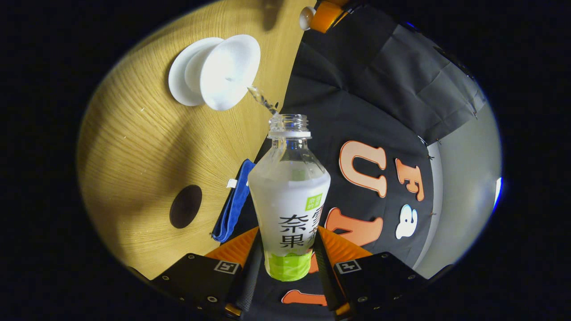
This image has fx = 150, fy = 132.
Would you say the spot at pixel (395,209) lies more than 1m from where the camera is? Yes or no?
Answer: no
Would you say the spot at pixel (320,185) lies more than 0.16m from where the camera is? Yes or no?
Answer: no
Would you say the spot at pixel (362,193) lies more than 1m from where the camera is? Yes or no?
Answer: no
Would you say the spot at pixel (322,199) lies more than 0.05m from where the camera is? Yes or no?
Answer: yes
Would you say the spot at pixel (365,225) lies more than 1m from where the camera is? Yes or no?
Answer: no
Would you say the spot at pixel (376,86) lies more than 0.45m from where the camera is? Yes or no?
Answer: yes
